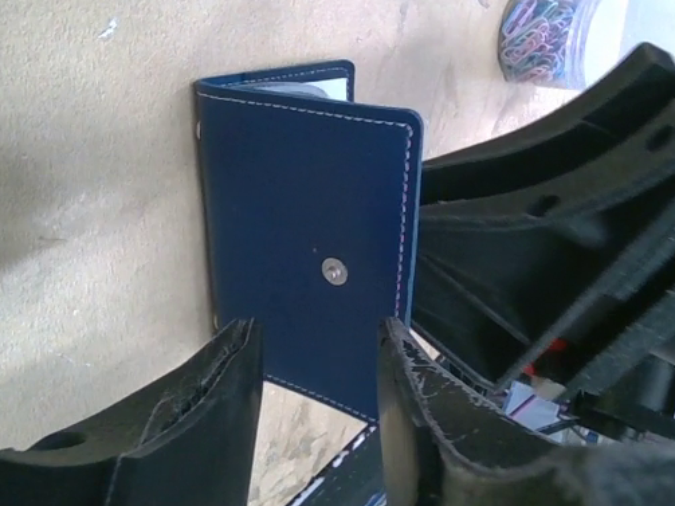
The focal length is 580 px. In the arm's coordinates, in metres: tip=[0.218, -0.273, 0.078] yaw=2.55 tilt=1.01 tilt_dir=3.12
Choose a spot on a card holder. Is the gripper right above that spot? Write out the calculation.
Card holder: at (306, 153)
Where the gripper would land: (148, 263)
Gap right in the image ≈ 0.023 m
Gap up in the image ≈ 0.039 m
Image right, in the arm's axes = (cos(yaw), sin(yaw)) = (cos(2.55), sin(2.55)) = (-0.830, 0.558)
Image up, in the arm's axes = (-sin(yaw), cos(yaw)) = (-0.558, -0.830)
Move = gap right × image right + gap up × image up = 0.023 × (-0.830, 0.558) + 0.039 × (-0.558, -0.830) = (-0.041, -0.020) m
New position = tip + move = (0.218, -0.273) + (-0.041, -0.020) = (0.177, -0.293) m
Length of the move = √((-0.041)² + (-0.020)²) = 0.046 m
Lined up (within 0.02 m)? 0.046 ≥ 0.02, so no
